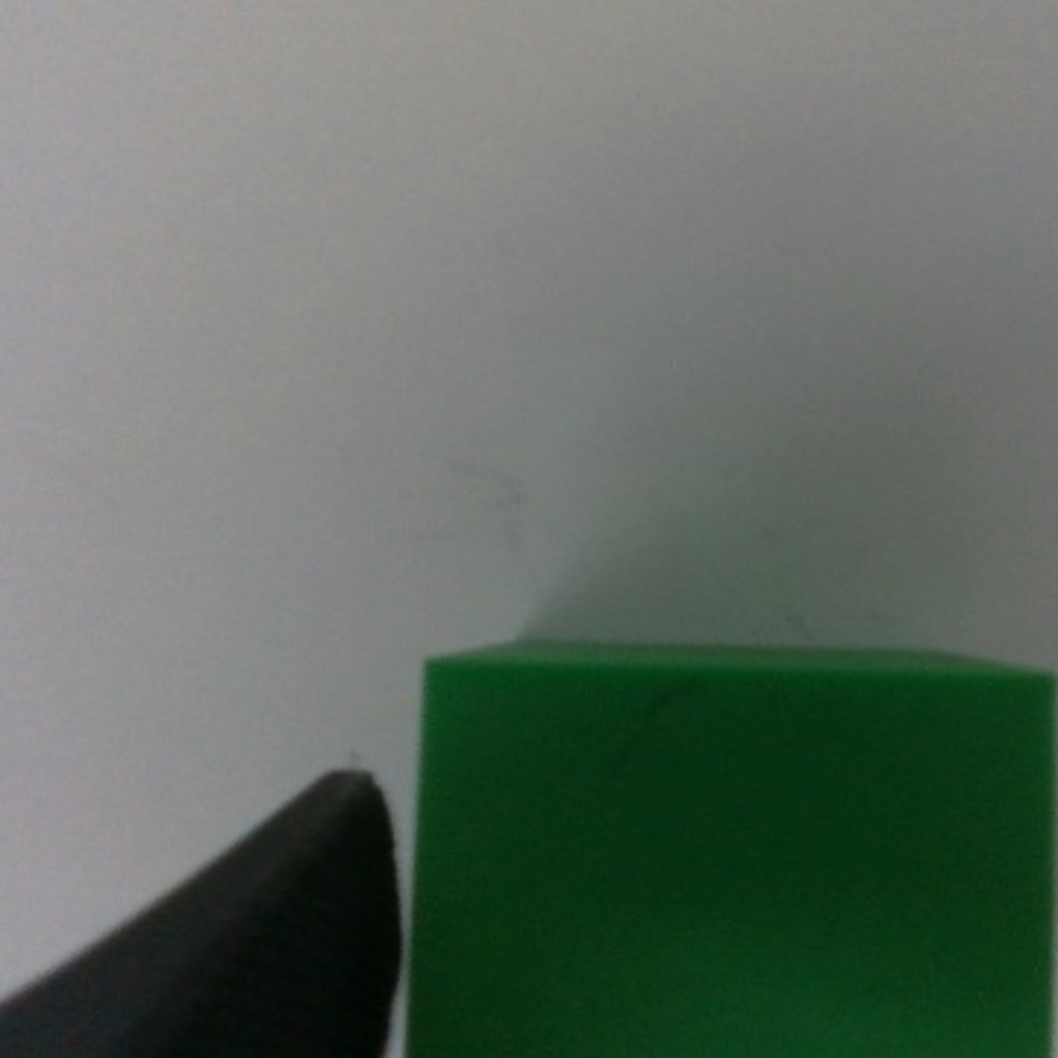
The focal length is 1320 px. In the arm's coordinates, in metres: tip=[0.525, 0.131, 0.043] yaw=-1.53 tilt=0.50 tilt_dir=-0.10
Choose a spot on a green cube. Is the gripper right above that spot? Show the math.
Green cube: pixel (742, 853)
Spot straight below the gripper: (788, 894)
Offset right in the picture ≈ -0.006 m
Offset up in the picture ≈ 0.005 m
Picture right, in the arm's axes = (cos(yaw), sin(yaw)) = (cos(-1.53), sin(-1.53)) = (0.041, -0.999)
Picture up, in the arm's axes = (-sin(yaw), cos(yaw)) = (0.999, 0.041)
Move = offset right × picture right + offset up × picture up = -0.006 × (0.041, -0.999) + 0.005 × (0.999, 0.041) = (0.005, 0.006) m
Goal = tip + move = (0.525, 0.131) + (0.005, 0.006) = (0.530, 0.137) m
Length of the move = √(0.005² + 0.006²) = 0.008 m
Lined up (within 0.02 m)? 0.008 < 0.02, so yes
